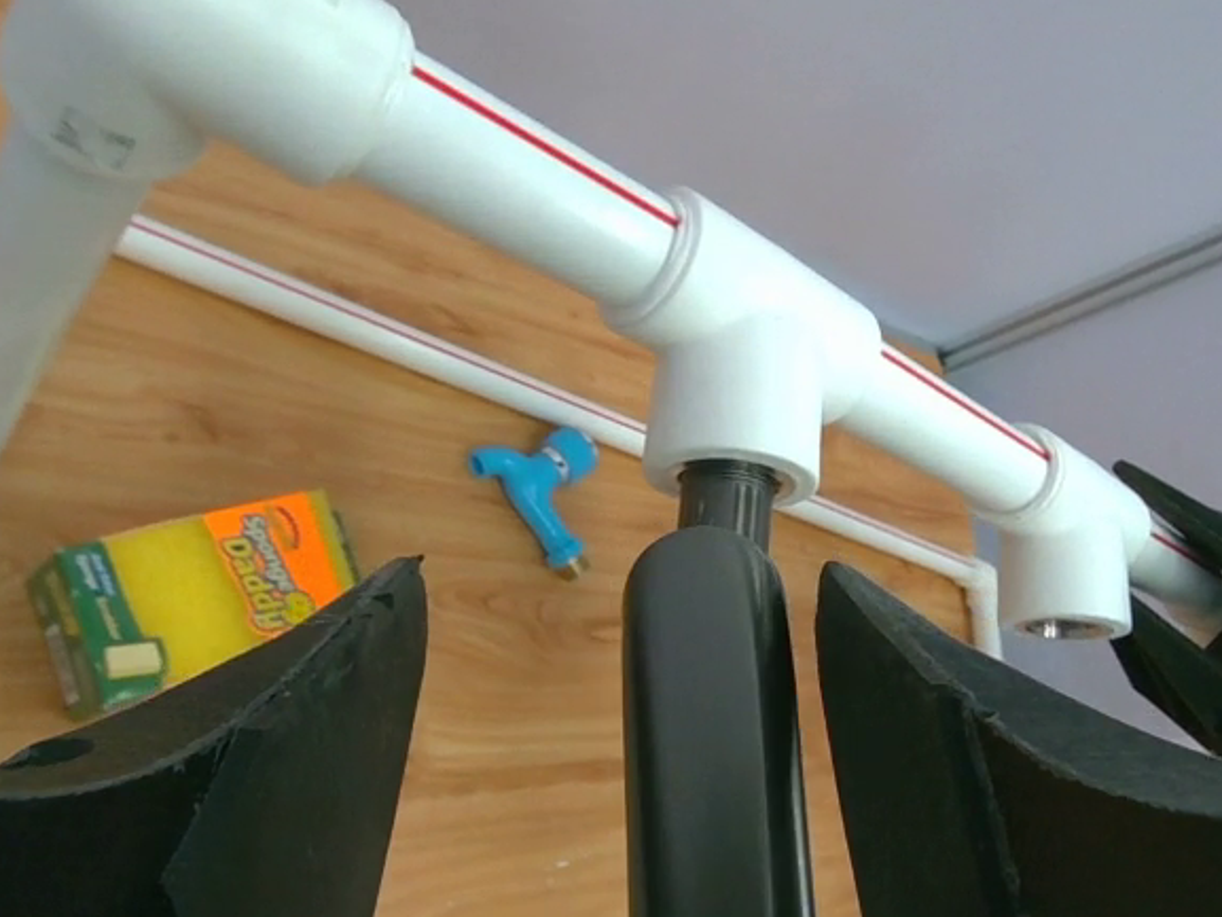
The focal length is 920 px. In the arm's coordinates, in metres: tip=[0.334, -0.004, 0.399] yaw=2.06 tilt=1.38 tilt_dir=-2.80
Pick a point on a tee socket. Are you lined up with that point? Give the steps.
Tee socket: pixel (740, 371)
Where the gripper would land if it went straight down: (106, 774)
Gap right in the image ≈ 0.030 m
Gap up in the image ≈ 0.050 m
Image right, in the arm's axes = (cos(yaw), sin(yaw)) = (cos(2.06), sin(2.06)) = (-0.470, 0.883)
Image up, in the arm's axes = (-sin(yaw), cos(yaw)) = (-0.883, -0.470)
Move = gap right × image right + gap up × image up = 0.030 × (-0.470, 0.883) + 0.050 × (-0.883, -0.470) = (-0.058, 0.003) m
Target = tip + move = (0.334, -0.004) + (-0.058, 0.003) = (0.276, -0.001) m
Length of the move = √((-0.058)² + 0.003²) = 0.058 m
Lined up (within 0.02 m)? 0.058 ≥ 0.02, so no
